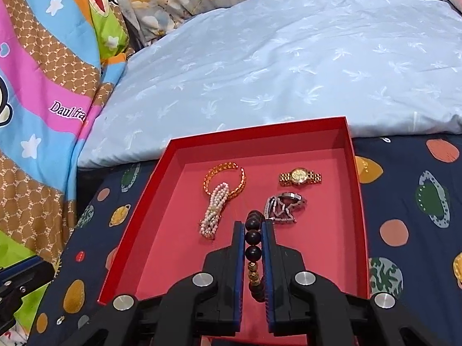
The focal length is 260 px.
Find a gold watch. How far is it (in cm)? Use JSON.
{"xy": [299, 177], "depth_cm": 29.0}
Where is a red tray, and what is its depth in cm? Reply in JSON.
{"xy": [163, 247], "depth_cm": 28.4}
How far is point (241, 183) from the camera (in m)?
0.31
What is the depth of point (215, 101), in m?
0.42
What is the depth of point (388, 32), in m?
0.48
